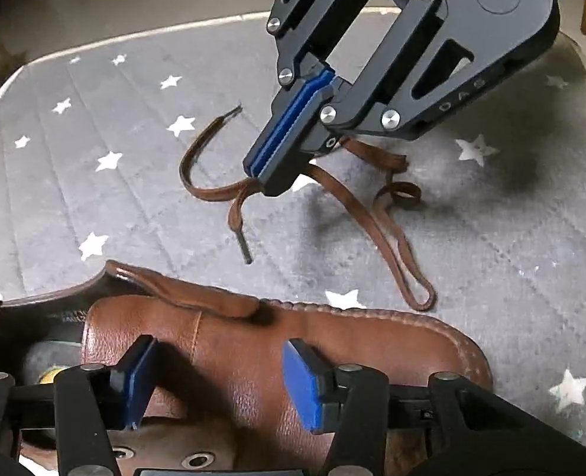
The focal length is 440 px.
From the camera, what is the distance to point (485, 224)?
0.808ft

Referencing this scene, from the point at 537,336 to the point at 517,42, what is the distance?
0.149 m

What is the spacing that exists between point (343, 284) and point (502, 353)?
0.313ft

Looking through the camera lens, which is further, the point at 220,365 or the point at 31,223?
the point at 31,223

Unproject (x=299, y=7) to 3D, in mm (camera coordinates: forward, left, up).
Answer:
(178, -6, 102)

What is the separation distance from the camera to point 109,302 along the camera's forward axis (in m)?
0.155

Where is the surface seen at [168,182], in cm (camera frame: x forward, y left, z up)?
(31.4, 9.0, 4.1)

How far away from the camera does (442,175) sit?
0.272 meters

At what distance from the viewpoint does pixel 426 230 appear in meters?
0.251

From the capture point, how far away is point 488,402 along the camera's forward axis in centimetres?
8.7

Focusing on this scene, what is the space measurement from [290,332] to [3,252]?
278 mm

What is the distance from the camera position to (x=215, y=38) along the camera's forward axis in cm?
43.0

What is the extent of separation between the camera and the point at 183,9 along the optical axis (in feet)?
6.963

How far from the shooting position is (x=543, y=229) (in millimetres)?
236

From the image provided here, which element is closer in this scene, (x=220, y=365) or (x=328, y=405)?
(x=328, y=405)

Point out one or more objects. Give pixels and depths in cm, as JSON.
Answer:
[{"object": "star-print table cover", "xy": [103, 162], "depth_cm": 34.4}]

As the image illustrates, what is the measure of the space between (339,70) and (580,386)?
0.294 metres

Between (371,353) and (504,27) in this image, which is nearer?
(504,27)
